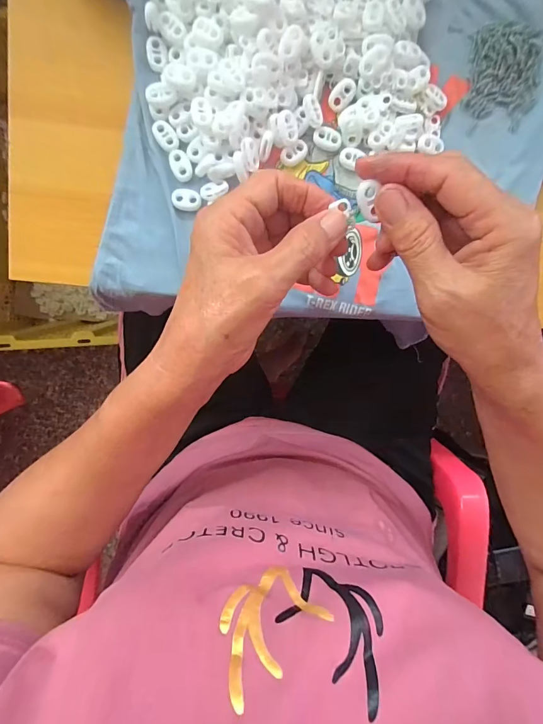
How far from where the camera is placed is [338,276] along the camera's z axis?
0.985 feet

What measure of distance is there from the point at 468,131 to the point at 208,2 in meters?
0.217

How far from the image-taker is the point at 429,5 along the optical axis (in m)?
0.279

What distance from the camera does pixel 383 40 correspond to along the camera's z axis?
10.42 inches

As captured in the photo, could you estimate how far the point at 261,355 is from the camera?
0.812 metres

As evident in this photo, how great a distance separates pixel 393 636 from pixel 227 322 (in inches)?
6.87

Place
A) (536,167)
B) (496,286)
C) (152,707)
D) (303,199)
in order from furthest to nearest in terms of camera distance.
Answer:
(536,167)
(303,199)
(496,286)
(152,707)

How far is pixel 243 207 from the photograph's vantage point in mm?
196

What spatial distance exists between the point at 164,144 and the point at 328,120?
129 millimetres

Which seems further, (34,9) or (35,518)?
(34,9)

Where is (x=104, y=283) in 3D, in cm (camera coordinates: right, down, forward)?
(-13.2, -6.2, 29.1)

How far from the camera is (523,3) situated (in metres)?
0.283

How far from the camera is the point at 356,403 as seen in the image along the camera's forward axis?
469 mm

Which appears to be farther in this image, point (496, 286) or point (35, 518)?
point (35, 518)

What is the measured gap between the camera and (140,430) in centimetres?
22.2

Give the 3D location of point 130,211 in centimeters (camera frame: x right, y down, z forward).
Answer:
(-11.0, -11.8, 28.8)

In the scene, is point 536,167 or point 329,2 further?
point 536,167

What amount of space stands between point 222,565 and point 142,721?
7.3 cm

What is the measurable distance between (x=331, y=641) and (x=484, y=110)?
0.380 metres

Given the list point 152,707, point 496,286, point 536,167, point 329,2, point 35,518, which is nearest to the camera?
point 152,707

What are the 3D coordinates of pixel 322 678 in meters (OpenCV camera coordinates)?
(0.023, 0.139, 0.162)

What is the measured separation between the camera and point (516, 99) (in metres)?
0.293

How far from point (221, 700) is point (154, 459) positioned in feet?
0.468
